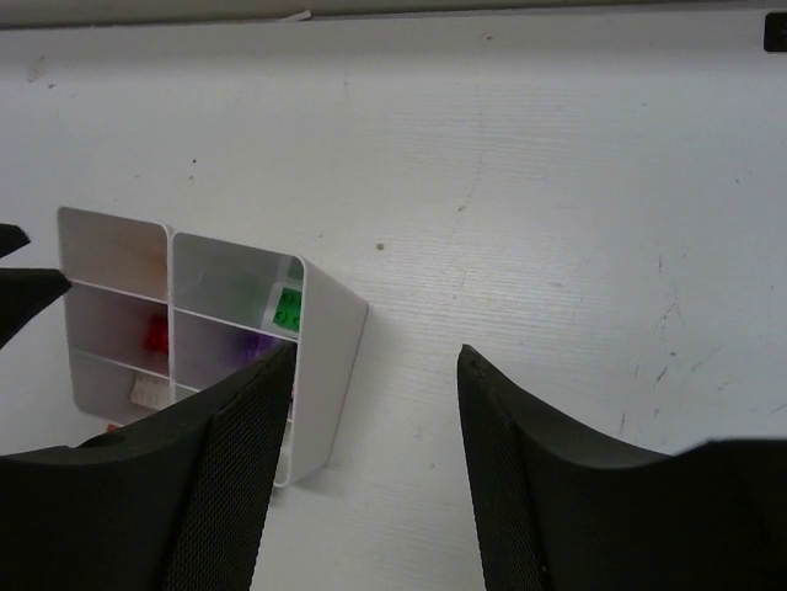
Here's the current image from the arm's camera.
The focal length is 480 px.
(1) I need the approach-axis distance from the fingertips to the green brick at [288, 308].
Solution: 16.9 cm
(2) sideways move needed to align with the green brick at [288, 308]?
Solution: left by 8.3 cm
